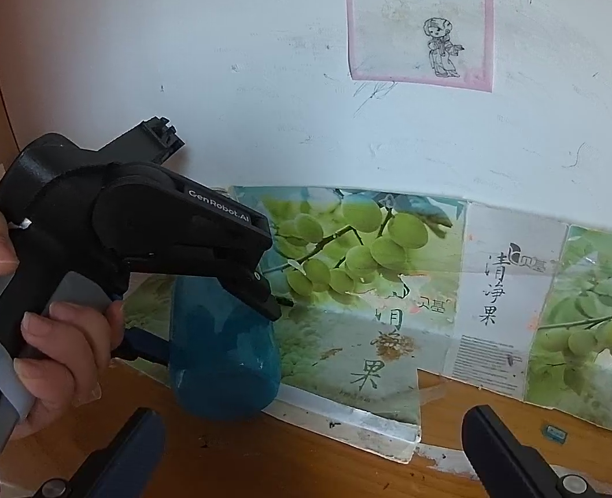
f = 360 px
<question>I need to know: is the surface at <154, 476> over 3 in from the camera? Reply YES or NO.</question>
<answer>YES</answer>
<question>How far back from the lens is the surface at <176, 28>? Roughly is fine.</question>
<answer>8 in</answer>
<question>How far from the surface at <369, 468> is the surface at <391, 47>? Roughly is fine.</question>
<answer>9 in</answer>
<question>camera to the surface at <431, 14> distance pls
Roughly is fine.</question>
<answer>5 in</answer>
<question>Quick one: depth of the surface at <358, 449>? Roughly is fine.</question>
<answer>7 in</answer>
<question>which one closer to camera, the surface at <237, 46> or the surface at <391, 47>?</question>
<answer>The surface at <391, 47></answer>
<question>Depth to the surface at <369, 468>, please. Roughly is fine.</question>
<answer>6 in</answer>
